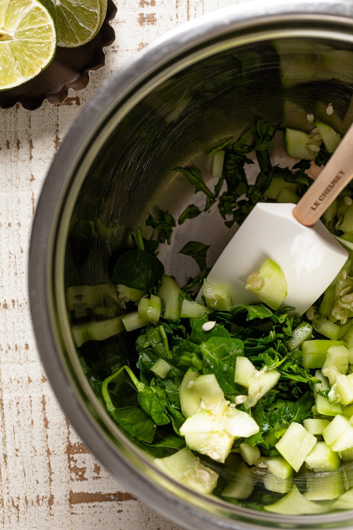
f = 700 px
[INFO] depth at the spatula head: 37.1 cm
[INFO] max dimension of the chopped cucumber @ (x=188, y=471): 3.2 cm
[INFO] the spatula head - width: 5.4 cm
